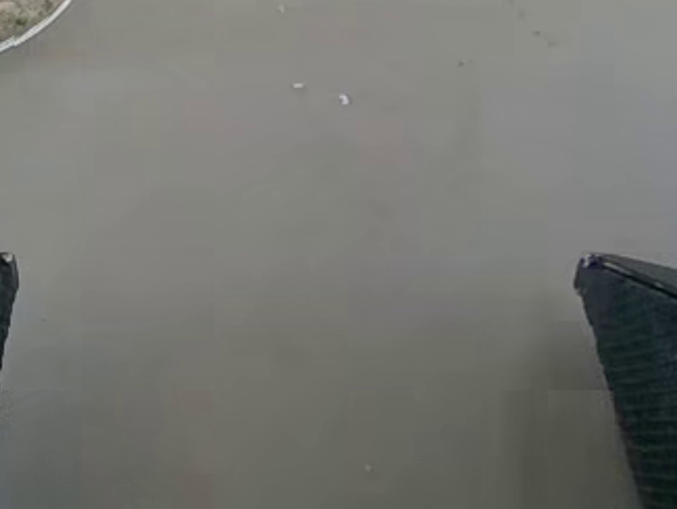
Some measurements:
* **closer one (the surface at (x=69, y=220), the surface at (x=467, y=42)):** the surface at (x=69, y=220)
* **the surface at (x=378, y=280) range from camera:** 0.113 meters
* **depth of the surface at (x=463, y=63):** 0.146 meters
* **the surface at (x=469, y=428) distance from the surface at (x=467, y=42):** 0.076 meters
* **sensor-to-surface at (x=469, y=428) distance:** 0.100 meters
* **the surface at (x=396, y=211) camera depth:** 0.121 meters
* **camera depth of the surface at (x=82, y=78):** 0.135 meters
